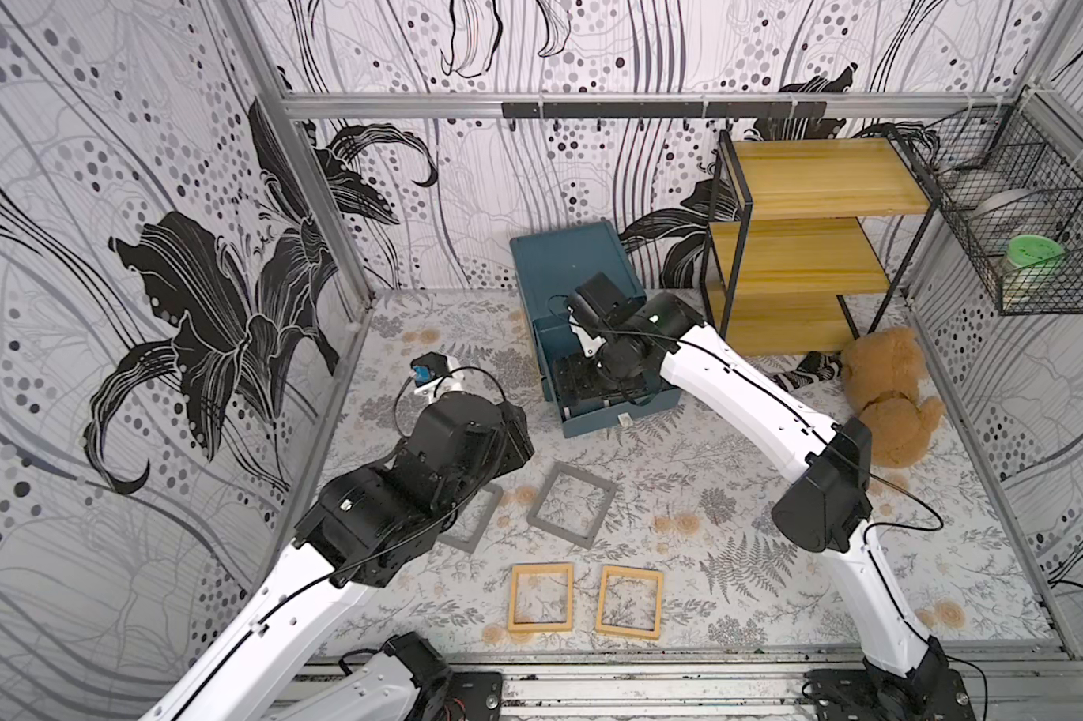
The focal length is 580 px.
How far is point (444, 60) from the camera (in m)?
0.900
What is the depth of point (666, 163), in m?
1.051
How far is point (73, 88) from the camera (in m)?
0.589
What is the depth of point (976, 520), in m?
0.914
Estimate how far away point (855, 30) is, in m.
0.871
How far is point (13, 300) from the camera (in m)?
0.537
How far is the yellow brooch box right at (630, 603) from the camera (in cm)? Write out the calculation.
Physical size ≈ 9.3 cm
Edge pixels: (598, 603), (663, 603)
Size in the image = 663 - 598 = 65 px
Distance from the camera = focal length · physical size / size in the image = 580 · 9.3 / 65 = 83.0 cm
